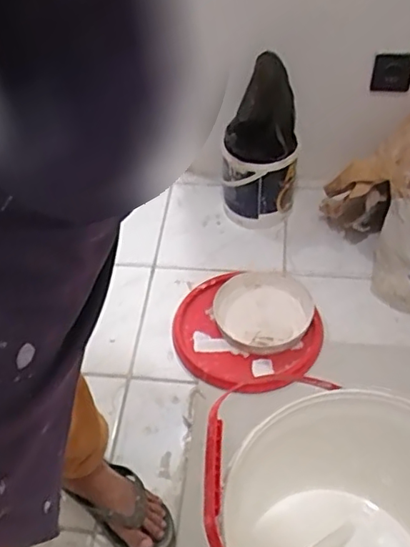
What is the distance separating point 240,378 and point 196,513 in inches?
11.03

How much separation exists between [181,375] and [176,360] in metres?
0.04

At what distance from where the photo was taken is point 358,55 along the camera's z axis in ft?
4.57

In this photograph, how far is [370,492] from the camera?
79.2 centimetres

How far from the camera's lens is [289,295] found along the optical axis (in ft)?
4.21

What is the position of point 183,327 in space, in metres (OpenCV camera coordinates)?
(-0.046, 0.119, 1.244)

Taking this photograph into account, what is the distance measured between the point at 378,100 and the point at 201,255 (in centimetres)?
55.9

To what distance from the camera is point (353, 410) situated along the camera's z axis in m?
0.74

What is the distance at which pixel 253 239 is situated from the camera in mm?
1425

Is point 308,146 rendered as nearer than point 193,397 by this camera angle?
No

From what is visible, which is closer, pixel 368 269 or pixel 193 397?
pixel 193 397

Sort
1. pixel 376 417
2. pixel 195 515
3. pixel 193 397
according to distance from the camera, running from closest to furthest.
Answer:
pixel 376 417 < pixel 195 515 < pixel 193 397

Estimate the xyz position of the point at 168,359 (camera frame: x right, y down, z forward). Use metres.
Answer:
(-0.077, 0.183, 1.203)

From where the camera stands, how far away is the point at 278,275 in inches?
52.28

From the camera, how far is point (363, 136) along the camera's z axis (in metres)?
1.39

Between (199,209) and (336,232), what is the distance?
1.192 ft

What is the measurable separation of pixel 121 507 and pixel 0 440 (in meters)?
0.77

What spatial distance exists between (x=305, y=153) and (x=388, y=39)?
0.34 m

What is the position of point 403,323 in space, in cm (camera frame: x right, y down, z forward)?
(43.2, 11.0, 124.1)

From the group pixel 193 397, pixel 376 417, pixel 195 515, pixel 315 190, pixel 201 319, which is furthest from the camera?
pixel 315 190

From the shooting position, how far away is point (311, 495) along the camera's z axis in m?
0.99

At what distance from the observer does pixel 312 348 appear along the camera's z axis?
117.0 cm

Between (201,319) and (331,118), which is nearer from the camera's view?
(201,319)
